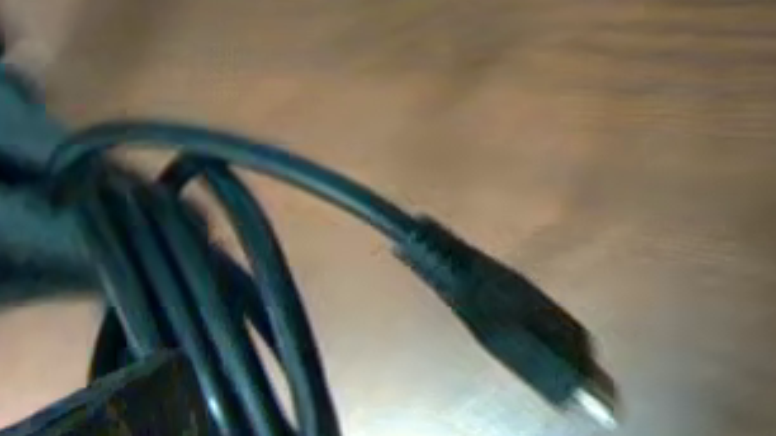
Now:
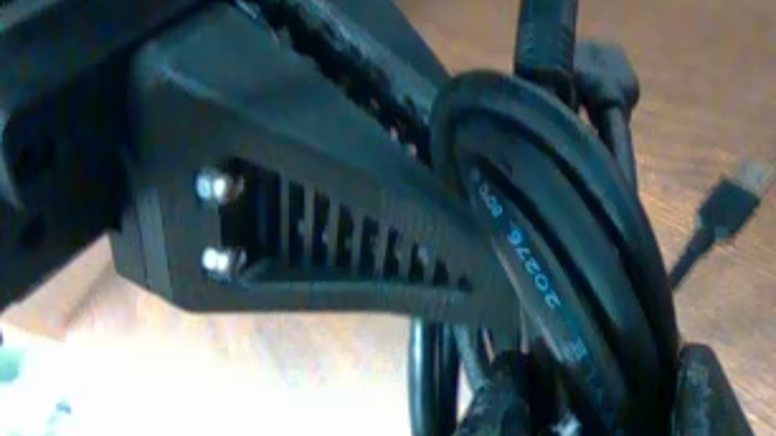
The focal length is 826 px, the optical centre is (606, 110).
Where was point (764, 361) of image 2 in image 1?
[486, 170]
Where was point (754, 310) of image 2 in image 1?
[474, 137]
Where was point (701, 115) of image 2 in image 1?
[412, 5]
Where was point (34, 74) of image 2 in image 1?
out of view
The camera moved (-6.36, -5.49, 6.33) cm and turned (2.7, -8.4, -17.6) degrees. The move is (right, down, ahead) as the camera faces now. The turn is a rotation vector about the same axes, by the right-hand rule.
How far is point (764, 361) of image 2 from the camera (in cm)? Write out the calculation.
Same point in image 1: (486, 170)
Lens distortion: small
Without the rotation = (486, 170) rotated by (-2.7, 8.4, 17.6) degrees = (588, 187)
Disparity in x = 588 - 764 = -176 px
Pixels from centre = 588 - 606 = -18 px
Depth = (focal length * move right - pixels from centre * move ahead) / disparity = (826 * (-6.36) - (-18) * 6.33) / (-176) = (-5253.36 - (-113.94)) / (-176) = -5139.42 / (-176) = 29.2 cm
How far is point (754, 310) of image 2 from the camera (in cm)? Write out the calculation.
Same point in image 1: (474, 137)
Lens distortion: small
Without the rotation = (474, 137) rotated by (-2.7, 8.4, 17.6) degrees = (586, 152)
Disparity in x = 586 - 754 = -168 px
Pixels from centre = 586 - 606 = -20 px
Depth = (focal length * move right - pixels from centre * move ahead) / disparity = (826 * (-6.36) - (-20) * 6.33) / (-168) = (-5253.36 - (-126.6)) / (-168) = -5126.76 / (-168) = 30.5 cm
